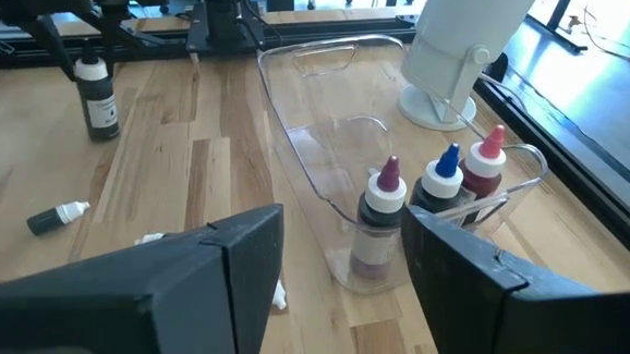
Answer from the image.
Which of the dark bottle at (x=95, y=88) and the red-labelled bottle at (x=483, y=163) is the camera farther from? Looks like the dark bottle.
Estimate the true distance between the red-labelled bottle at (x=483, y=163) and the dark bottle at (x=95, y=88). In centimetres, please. About 40.2 cm.
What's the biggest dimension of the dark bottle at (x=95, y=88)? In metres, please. Maybe 0.115 m.
